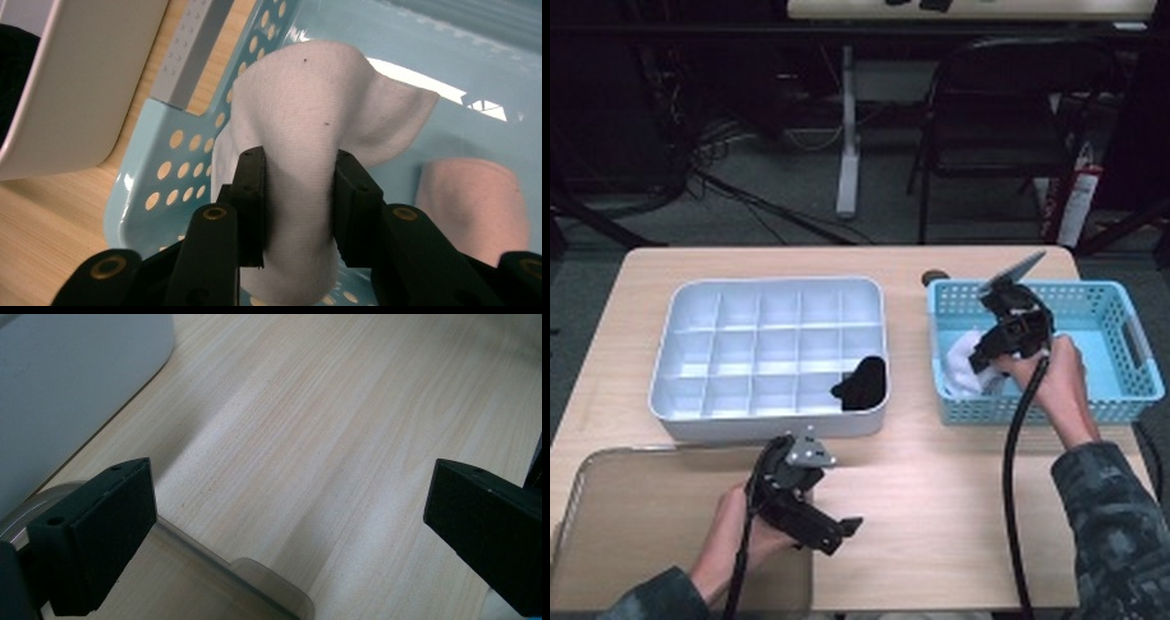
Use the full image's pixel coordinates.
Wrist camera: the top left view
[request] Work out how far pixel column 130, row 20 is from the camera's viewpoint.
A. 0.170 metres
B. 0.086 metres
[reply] A
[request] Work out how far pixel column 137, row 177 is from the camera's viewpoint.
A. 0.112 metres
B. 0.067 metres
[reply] A
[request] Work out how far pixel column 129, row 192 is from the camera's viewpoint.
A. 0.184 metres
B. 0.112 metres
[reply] B
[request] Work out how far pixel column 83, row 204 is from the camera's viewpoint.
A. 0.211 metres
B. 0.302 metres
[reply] A
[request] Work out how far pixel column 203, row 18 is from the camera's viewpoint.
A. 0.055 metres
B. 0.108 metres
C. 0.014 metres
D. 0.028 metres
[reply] B
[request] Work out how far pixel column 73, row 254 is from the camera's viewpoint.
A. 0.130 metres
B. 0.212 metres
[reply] B
